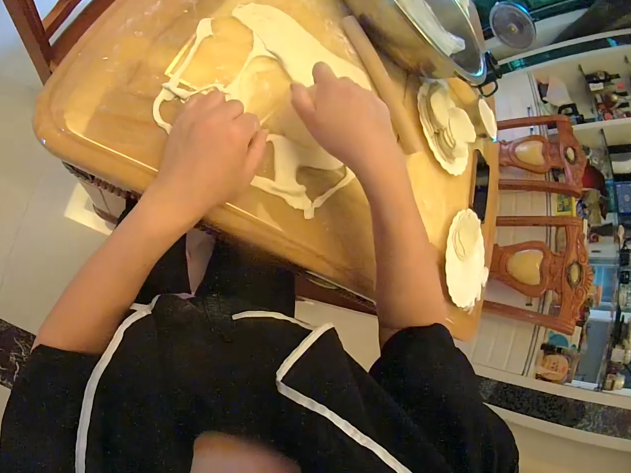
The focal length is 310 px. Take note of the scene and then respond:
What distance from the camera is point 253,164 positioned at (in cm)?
26.8

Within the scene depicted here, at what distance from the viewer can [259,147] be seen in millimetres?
275

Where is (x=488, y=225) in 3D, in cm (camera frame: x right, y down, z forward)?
(42.3, -2.9, 65.3)

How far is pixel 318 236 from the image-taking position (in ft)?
1.19

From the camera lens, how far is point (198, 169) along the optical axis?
233 millimetres

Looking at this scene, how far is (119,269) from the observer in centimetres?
22.1

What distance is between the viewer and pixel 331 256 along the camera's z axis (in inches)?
14.73

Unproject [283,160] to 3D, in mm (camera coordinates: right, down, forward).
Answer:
(-34, -84, 331)

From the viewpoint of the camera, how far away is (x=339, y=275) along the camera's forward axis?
1.269 feet

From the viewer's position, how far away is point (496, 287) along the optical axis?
146.9 centimetres

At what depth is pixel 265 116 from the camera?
0.32 metres
